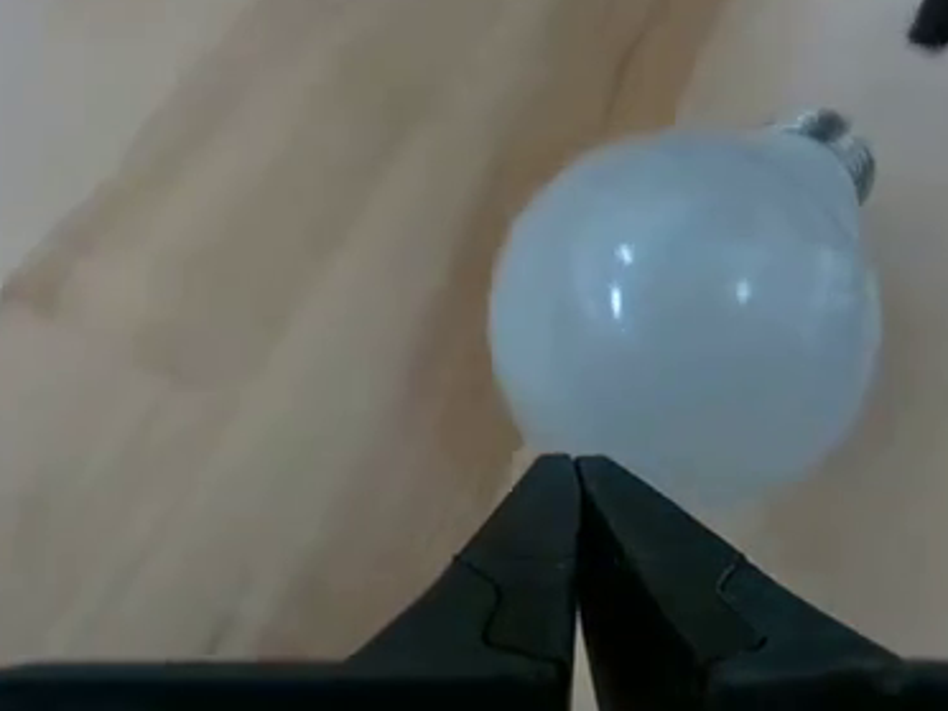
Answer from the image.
Would the hand remain short of the bulb at (686, 317) following a 2.5 cm forward move along its axis?
nope
How should I move — left/right, up/down — so the gripper aims at the bulb at (686, 317) (cm)?
1.6 right, 2.0 up
